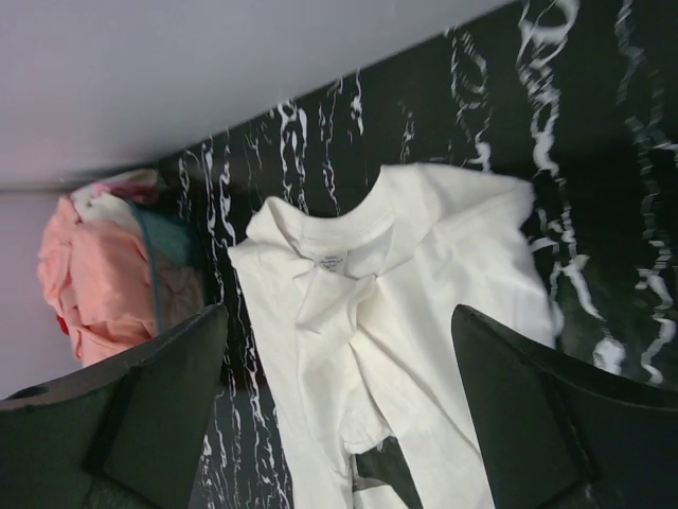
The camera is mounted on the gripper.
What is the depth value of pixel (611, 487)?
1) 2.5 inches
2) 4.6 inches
1
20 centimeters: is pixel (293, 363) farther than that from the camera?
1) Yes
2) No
1
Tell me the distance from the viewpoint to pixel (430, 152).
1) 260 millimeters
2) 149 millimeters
1
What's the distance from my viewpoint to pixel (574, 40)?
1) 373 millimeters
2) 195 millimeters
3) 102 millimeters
2
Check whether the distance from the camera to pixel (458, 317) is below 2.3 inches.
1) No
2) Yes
1
